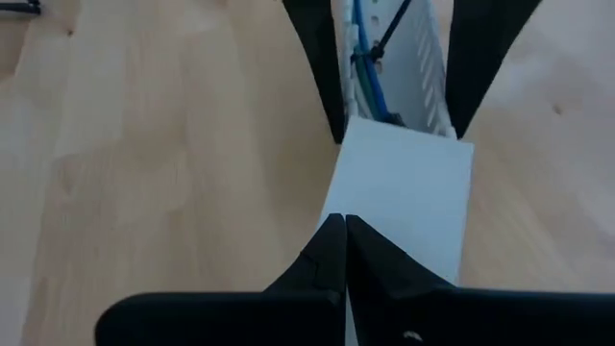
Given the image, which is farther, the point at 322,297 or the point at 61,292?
the point at 61,292

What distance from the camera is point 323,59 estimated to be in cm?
12.9

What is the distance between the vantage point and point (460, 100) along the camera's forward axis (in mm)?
140

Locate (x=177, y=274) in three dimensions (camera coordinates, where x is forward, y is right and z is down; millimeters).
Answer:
(162, -69, 52)

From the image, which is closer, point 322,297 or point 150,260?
point 322,297

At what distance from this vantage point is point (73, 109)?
224mm

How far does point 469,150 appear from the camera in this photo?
0.421ft

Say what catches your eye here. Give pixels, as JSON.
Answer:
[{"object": "thin dark strip", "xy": [390, 35]}]

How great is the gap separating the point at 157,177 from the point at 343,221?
0.466 ft

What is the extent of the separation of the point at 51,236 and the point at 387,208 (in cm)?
18.7

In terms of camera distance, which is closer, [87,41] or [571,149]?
[571,149]

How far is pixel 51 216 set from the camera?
18.3 centimetres

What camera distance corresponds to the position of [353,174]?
0.427ft

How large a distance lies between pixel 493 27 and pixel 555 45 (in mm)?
156

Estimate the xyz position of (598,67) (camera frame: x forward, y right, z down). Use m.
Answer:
(0.217, 0.202, -0.074)

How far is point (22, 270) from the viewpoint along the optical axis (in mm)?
168

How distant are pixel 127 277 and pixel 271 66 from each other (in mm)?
165

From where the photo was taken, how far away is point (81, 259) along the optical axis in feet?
0.556
